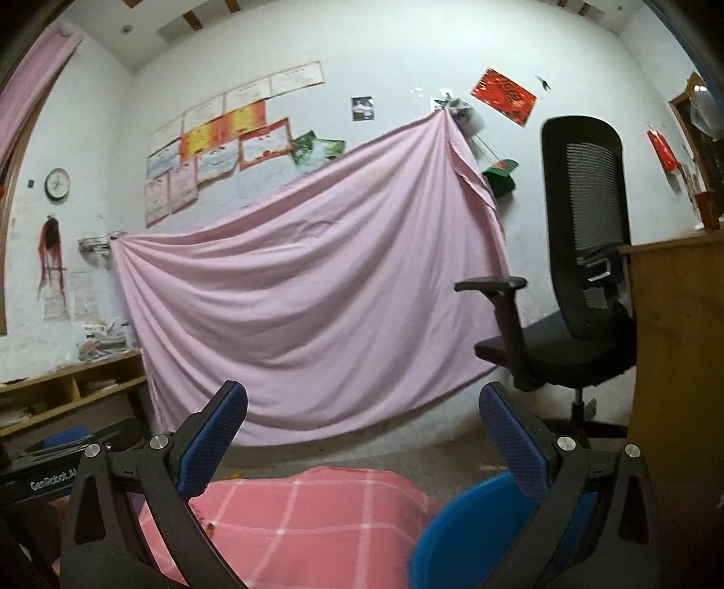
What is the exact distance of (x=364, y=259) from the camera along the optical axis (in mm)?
1024

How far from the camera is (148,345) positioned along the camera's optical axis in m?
1.03

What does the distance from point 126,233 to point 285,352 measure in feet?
3.94

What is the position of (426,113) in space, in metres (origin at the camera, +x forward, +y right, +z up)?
(1.031, 0.307, 0.861)

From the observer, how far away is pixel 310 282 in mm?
1034

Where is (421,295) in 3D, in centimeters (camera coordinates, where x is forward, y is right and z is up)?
(103.1, 23.3, 2.7)

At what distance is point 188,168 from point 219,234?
0.49 metres

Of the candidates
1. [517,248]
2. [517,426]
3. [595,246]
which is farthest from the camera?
[517,248]

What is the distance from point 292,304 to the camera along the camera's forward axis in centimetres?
103.0

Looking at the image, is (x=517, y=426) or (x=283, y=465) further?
(x=283, y=465)

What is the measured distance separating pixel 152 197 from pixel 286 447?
1.47 meters

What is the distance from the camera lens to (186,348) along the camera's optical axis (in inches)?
41.20

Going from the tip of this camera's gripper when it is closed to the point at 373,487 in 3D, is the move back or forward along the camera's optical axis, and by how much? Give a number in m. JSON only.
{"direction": "forward", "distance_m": 0.180}

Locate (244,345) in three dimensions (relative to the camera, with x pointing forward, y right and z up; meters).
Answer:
(1.050, -0.466, -0.176)

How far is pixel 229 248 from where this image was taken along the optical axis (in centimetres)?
104.2

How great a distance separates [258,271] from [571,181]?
104.2cm

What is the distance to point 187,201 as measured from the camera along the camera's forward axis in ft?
3.65

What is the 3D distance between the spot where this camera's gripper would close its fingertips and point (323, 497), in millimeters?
278

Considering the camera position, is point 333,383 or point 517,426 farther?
point 333,383

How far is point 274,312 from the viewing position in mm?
1029

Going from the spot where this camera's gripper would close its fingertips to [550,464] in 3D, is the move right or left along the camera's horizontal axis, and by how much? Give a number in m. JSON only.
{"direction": "right", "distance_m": 0.053}

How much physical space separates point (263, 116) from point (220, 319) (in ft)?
3.23

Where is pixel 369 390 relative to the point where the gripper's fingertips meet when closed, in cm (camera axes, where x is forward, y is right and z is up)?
(91.1, 3.5, -30.3)

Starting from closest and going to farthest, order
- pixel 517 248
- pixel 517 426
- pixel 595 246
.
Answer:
pixel 517 426, pixel 595 246, pixel 517 248

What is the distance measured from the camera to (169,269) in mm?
1054

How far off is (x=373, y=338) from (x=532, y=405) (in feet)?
2.63
